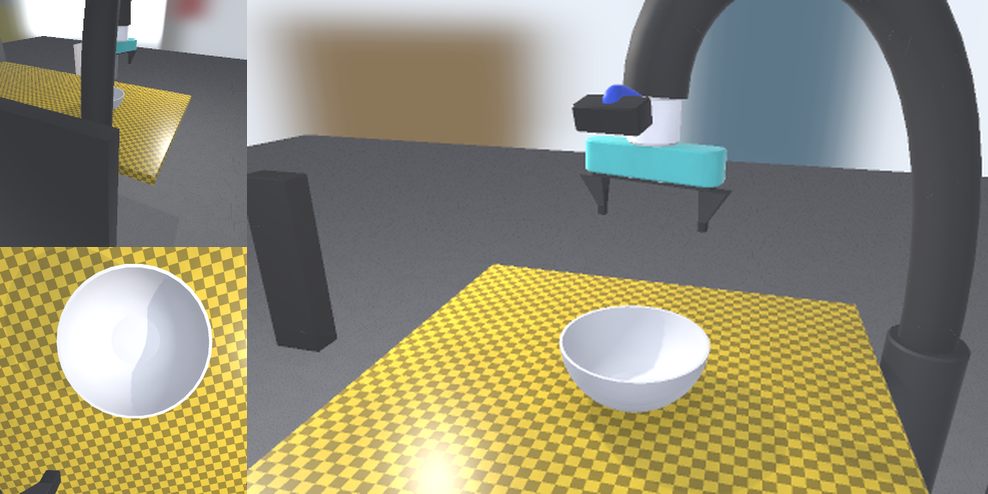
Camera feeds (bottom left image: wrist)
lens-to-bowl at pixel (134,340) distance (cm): 27.4
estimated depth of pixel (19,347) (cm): 29.3
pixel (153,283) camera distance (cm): 22.6
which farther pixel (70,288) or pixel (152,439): pixel (152,439)
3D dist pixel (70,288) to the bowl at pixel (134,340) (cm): 10.0
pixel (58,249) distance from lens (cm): 25.8
